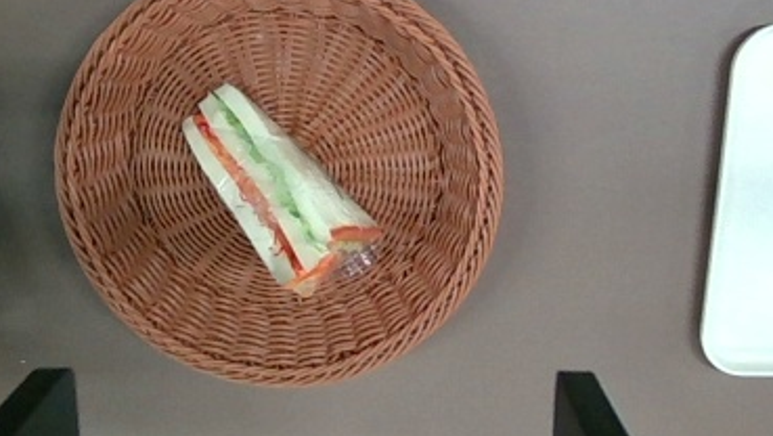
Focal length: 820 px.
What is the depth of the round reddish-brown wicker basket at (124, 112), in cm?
53.1
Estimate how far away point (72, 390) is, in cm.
15.3
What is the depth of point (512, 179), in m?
0.586
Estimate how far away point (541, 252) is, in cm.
59.9
